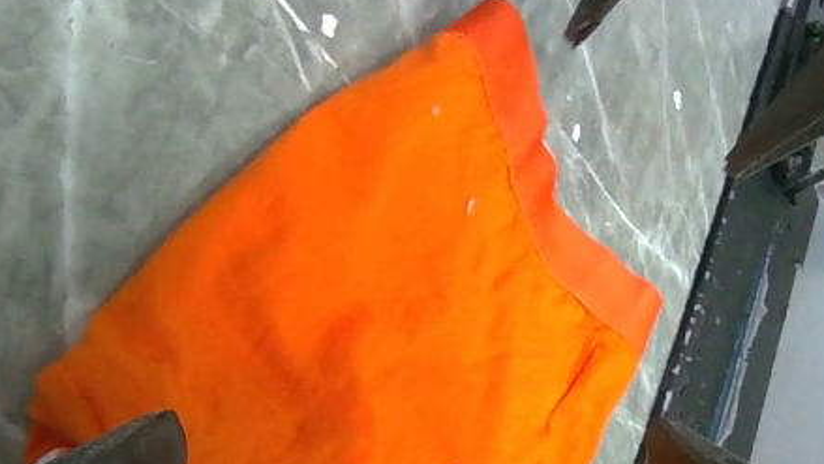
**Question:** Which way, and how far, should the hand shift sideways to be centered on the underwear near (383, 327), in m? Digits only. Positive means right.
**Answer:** -0.013

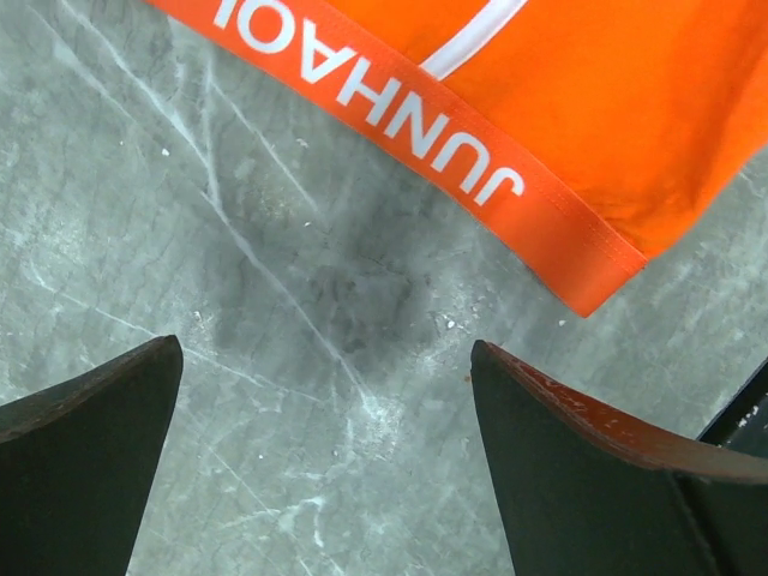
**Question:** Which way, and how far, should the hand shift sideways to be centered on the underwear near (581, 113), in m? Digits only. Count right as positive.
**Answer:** 0.088

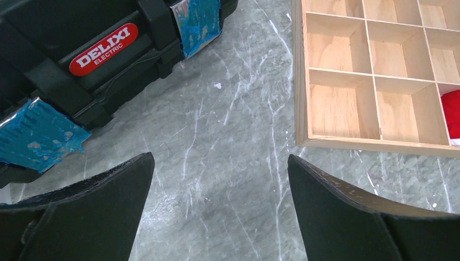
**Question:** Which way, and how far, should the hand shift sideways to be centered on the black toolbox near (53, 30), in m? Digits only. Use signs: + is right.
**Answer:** -0.138

